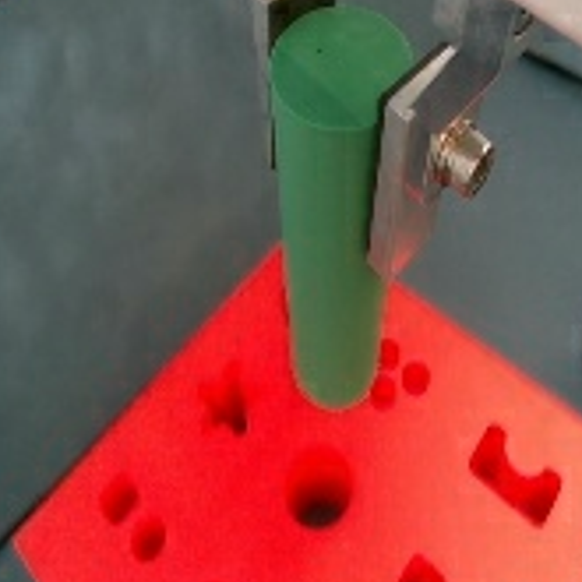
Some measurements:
### Relative to the camera, is the spot at (333, 389) nearer than the spot at (111, 54)? Return a boolean.
true

### Say whether the spot at (439, 361) is located less than 70 cm from the camera that shot this. Return a boolean.
true

### Estimate how far from the lens the spot at (481, 382) is. Reply in plain English.
The depth at the spot at (481, 382) is 30.7 cm.

### Along the viewing direction, how far away is the spot at (22, 474)? Reply in plain English.
The distance from the camera to the spot at (22, 474) is 33.9 cm.

### checking depth order, the spot at (312, 453) or the spot at (209, 164) nearer the camera? Reply in plain English.
Out of the spot at (312, 453) and the spot at (209, 164), closest to the camera is the spot at (312, 453).

### How far apart are the spot at (209, 164) and the spot at (111, 54) in real space, point to point? Reply in plain English.
The estimated distance from the spot at (111, 54) to the spot at (209, 164) is 8.6 cm.

